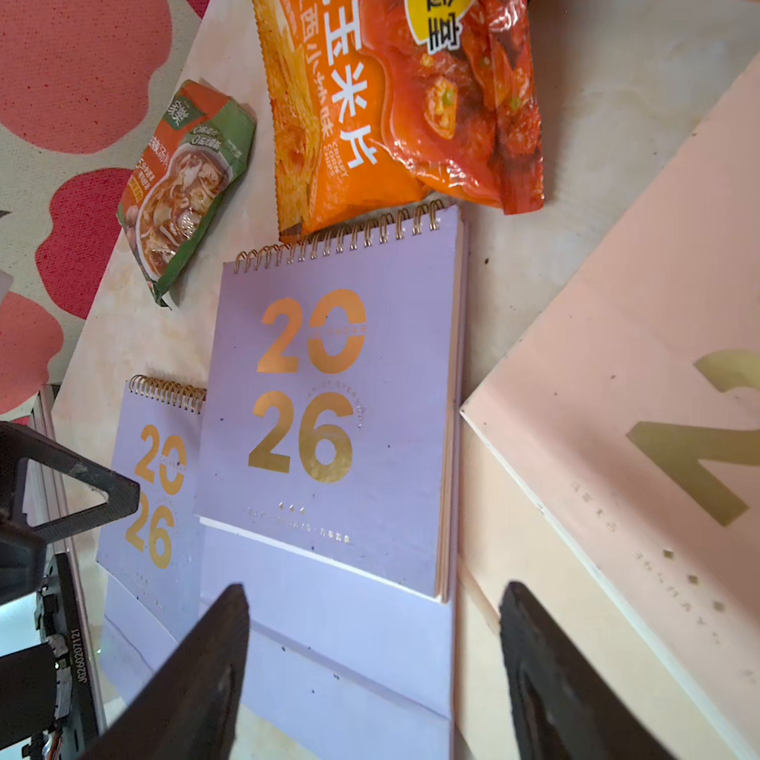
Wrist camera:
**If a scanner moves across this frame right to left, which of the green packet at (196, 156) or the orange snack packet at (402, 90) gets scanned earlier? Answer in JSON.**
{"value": "the orange snack packet"}

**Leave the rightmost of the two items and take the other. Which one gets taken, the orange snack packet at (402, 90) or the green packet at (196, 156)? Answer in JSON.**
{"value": "the green packet"}

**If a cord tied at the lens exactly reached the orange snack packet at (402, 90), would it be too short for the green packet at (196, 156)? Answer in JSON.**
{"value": "yes"}

